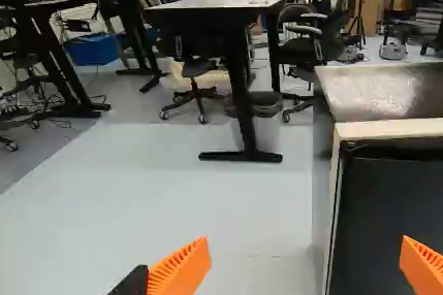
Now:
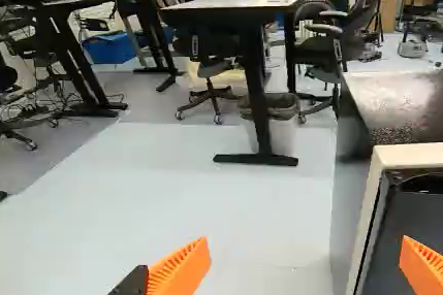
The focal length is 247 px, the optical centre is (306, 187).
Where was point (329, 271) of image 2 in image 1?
[312, 259]
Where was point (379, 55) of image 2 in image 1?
[361, 57]
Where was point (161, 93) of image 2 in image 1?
[145, 94]
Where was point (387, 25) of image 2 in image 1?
[369, 28]
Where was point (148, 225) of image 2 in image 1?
[133, 221]
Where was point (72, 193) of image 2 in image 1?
[56, 192]
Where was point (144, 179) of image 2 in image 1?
[128, 178]
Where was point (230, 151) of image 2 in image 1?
[215, 148]
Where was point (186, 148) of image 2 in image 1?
[171, 146]
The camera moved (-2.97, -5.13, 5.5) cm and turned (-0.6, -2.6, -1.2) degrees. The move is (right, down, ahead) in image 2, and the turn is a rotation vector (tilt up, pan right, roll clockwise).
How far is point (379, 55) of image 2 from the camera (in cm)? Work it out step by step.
Same point in image 1: (361, 57)
Lens distortion: small
Without the rotation = (361, 57) rotated by (0.6, 2.6, 1.2) degrees = (376, 53)
Shift in x = 376 − 379 = -3 px, too small to triangulate
Estimated depth ≈ 346.4 cm
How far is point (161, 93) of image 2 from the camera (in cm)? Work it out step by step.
Same point in image 1: (145, 94)
Lens distortion: small
Without the rotation = (145, 94) rotated by (0.6, 2.6, 1.2) degrees = (162, 90)
Shift in y = 90 − 93 = -3 px, too small to triangulate
Estimated depth ≈ 268.2 cm
